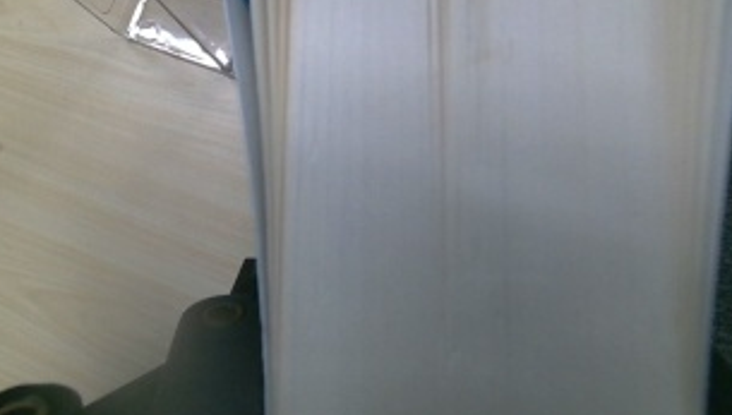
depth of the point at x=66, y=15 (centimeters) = 33.9
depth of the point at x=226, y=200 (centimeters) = 32.1
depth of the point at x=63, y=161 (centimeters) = 33.1
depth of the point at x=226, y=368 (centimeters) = 7.1
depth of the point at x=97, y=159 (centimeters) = 33.0
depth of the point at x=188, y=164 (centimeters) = 32.5
